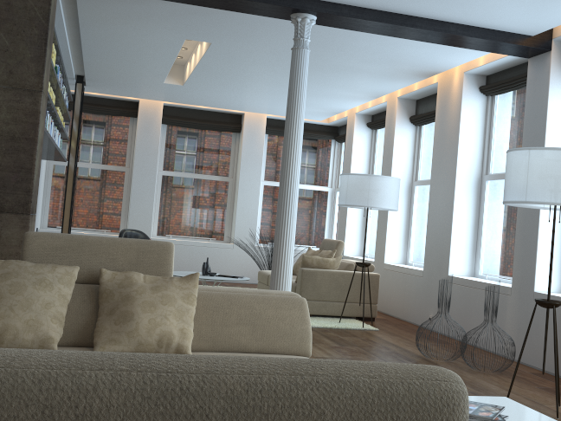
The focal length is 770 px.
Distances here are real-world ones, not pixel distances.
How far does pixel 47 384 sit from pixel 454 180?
324 inches

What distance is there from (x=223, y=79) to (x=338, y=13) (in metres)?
4.22

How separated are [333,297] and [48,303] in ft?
18.9

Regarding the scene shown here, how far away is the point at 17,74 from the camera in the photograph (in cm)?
630

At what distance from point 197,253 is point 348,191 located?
5.41 m

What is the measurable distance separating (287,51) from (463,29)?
2.32m

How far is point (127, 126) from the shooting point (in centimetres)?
1352

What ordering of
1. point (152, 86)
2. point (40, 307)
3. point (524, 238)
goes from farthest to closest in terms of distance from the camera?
point (152, 86), point (524, 238), point (40, 307)

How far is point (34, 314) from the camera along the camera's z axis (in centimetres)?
379

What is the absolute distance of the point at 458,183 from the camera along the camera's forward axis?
28.4 ft

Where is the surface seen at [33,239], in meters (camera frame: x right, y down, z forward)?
(-1.29, 0.15, 4.10)

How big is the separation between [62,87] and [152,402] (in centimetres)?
932

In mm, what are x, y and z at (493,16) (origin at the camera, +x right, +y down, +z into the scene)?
(1797, -1644, 6387)

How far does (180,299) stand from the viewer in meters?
4.02

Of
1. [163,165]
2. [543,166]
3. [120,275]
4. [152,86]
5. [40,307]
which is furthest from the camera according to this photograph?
[163,165]

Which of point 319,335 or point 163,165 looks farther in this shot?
point 163,165

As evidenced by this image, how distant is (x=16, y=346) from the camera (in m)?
3.74

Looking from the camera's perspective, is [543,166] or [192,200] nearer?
[543,166]

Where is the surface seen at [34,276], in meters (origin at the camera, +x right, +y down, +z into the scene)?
(-1.22, 0.33, 3.89)

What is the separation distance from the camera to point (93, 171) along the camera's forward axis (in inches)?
526

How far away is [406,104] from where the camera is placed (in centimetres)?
1070

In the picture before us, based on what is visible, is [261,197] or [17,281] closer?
[17,281]

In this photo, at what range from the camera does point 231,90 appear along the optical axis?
11349 millimetres
